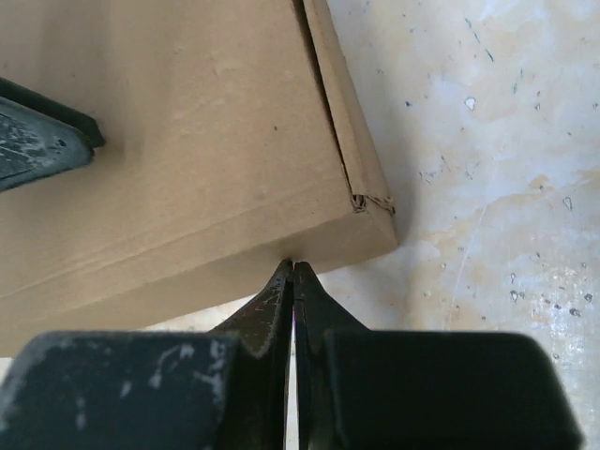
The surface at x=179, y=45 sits 144 mm from the camera.
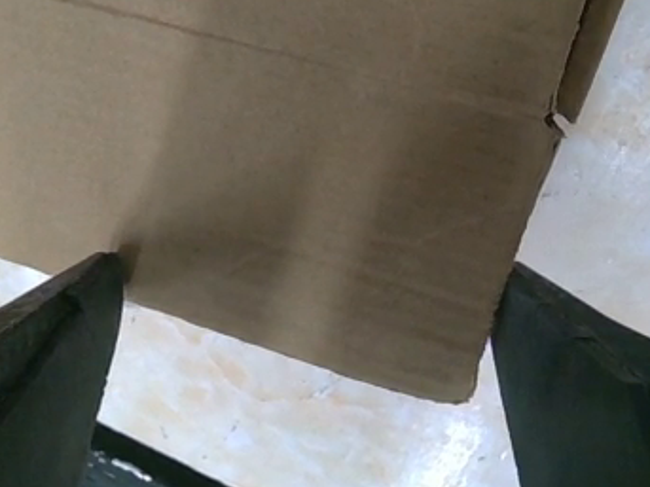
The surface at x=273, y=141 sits 134 mm from the camera.
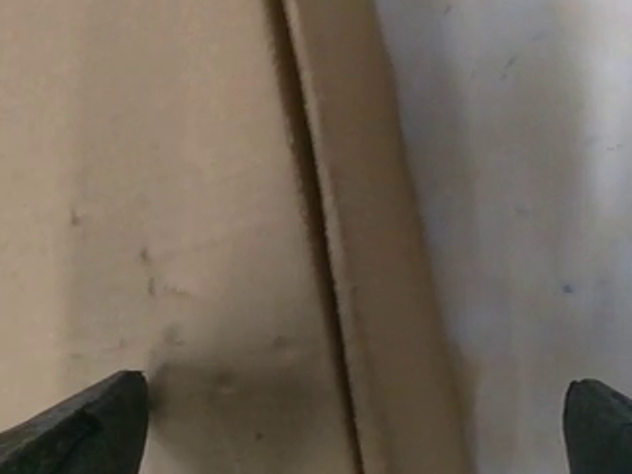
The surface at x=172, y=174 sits 150 mm from the camera.
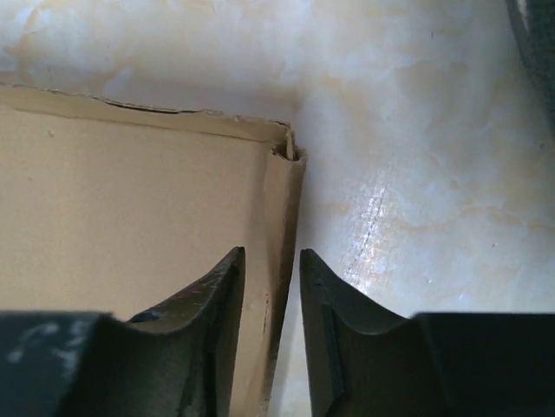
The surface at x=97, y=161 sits 171 mm from the camera.
